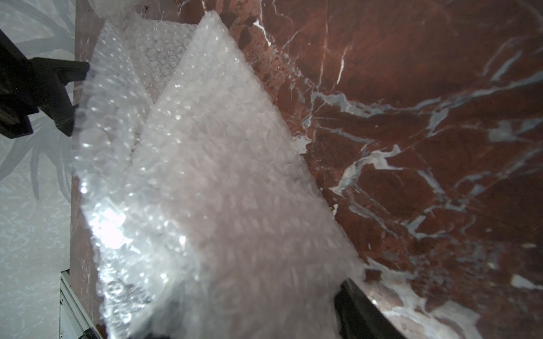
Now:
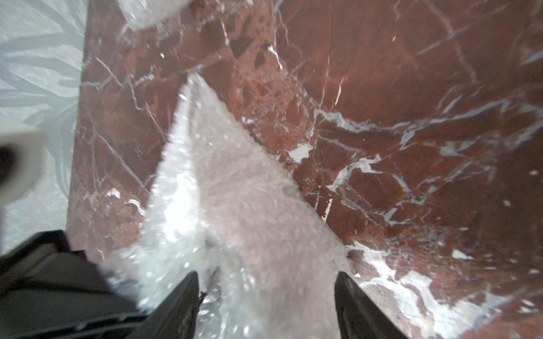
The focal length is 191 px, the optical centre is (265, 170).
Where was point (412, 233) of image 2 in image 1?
[449, 250]
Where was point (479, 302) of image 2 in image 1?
out of view
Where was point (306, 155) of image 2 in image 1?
[304, 150]
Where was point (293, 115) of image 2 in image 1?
[286, 101]
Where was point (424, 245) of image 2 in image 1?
[467, 268]
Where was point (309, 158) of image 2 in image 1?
[307, 154]
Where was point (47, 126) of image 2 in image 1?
[45, 134]
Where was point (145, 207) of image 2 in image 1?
hidden
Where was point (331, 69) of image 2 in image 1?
[331, 38]
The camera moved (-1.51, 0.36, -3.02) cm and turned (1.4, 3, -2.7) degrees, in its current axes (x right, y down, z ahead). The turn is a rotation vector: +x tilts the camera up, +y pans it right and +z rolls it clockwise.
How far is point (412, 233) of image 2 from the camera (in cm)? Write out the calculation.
Match in image 1: (449, 250)
Lens distortion: small
With the camera's turn undone = (449, 250) rotated by (-1.4, -3, 2.7) degrees = (429, 260)
Shift in y = 260 - 233 = 27 px
Pixels from centre = 260 - 170 = 90 px
Depth = (focal length · move down - pixels from centre · move ahead) / shift = (191 · 0.36 - 90 · (-3.02)) / 27 = (68.76 - (-271.8)) / 27 = 340.56 / 27 = 12.6 cm
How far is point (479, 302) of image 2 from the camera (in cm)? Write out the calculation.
Match in image 1: out of view, so can't triangulate
Estimated depth ≈ 11.0 cm
